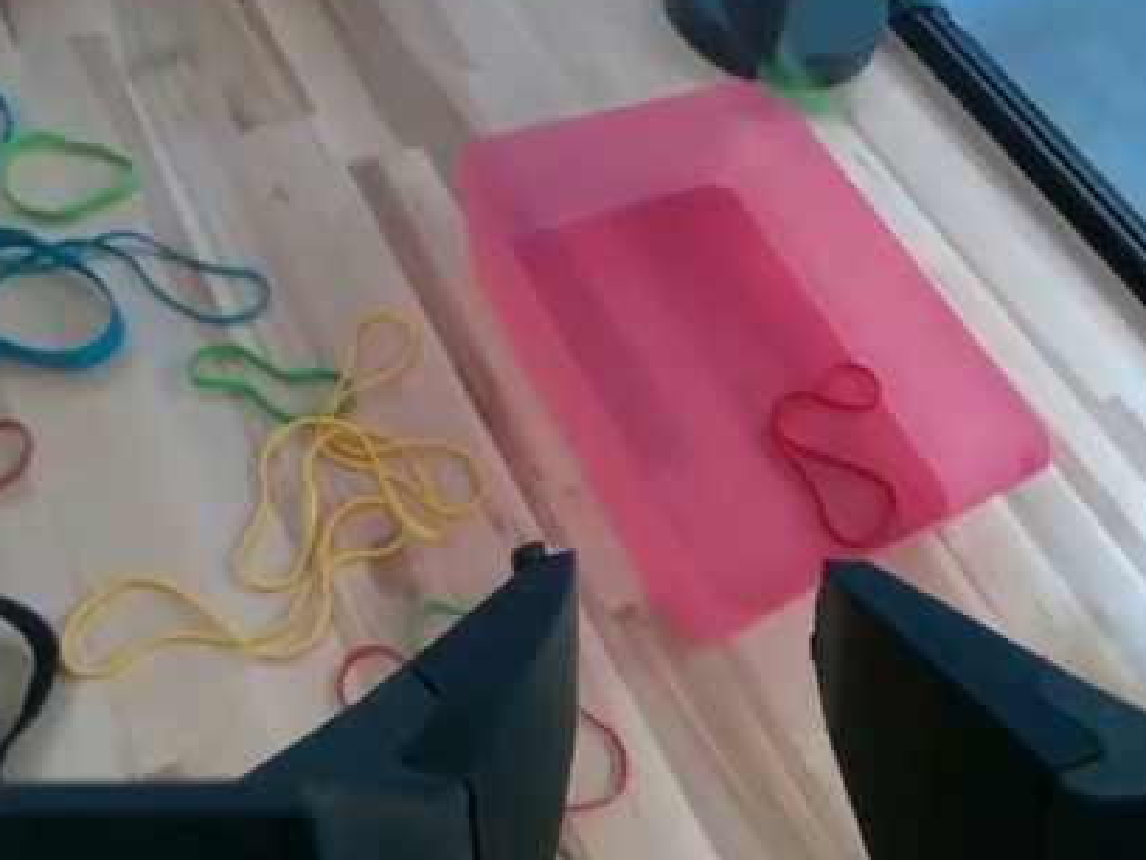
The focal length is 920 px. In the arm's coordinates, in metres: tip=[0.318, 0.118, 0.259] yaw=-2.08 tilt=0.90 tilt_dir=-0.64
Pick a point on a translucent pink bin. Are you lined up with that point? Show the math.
Translucent pink bin: pixel (695, 268)
Spot straight below the gripper: (536, 840)
Error right in the image: about 0.073 m
Error up in the image: about 0.286 m
Image right, in the arm's axes = (cos(yaw), sin(yaw)) = (cos(-2.08), sin(-2.08)) = (-0.487, -0.873)
Image up, in the arm's axes = (-sin(yaw), cos(yaw)) = (0.873, -0.487)
Move = error right * image right + error up * image up = 0.073 * (-0.487, -0.873) + 0.286 * (0.873, -0.487) = (0.214, -0.203) m
New position = tip + move = (0.318, 0.118) + (0.214, -0.203) = (0.532, -0.085) m
Length of the move = sqrt(0.214^2 + (-0.203)^2) = 0.295 m
Lined up (within 0.02 m)? 0.295 >= 0.02, so no
